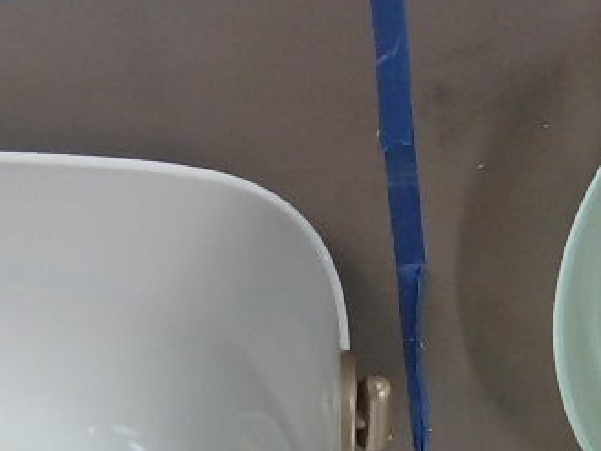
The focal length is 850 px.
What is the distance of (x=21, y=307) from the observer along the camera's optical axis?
5.90 inches

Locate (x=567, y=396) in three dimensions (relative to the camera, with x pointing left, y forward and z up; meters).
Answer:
(-0.083, 0.256, -0.054)

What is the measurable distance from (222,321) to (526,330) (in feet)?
0.479

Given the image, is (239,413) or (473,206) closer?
(239,413)

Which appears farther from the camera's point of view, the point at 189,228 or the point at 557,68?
the point at 557,68

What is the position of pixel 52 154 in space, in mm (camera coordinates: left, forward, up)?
(77, 277, 22)

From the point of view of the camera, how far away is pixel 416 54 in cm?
26.1

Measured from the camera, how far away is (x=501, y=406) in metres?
0.289

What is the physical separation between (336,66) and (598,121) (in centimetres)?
8.4

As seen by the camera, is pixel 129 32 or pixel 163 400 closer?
pixel 163 400

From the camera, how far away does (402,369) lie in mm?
288

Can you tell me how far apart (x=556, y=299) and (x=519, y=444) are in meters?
0.066

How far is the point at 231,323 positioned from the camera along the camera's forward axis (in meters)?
0.172

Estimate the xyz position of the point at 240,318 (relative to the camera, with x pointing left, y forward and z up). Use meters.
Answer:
(0.012, 0.177, -0.019)

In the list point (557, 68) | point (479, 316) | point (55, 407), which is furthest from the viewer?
point (479, 316)

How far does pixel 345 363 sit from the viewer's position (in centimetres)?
24.6

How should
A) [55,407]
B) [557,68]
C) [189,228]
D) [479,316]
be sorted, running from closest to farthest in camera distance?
[55,407] < [189,228] < [557,68] < [479,316]

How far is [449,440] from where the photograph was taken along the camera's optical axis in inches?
11.56

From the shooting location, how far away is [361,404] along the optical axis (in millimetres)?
242

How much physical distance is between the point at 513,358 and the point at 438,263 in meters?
0.044

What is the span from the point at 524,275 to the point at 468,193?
0.113 feet

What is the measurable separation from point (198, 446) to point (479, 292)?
0.164 meters

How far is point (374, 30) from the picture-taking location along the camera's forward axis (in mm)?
261
